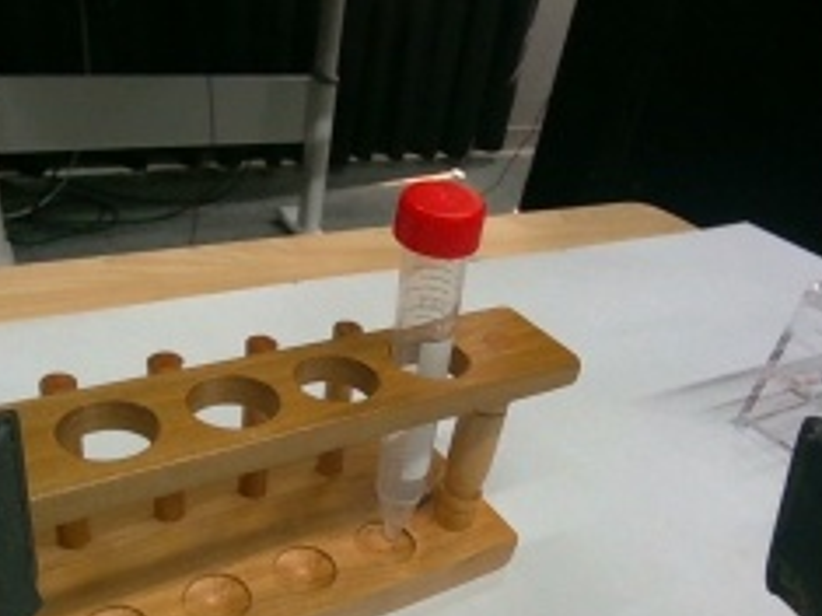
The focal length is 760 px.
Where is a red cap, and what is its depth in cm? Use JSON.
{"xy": [438, 211], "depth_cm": 17.5}
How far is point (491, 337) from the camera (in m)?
0.226
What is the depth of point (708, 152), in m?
1.266
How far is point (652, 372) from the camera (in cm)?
39.3
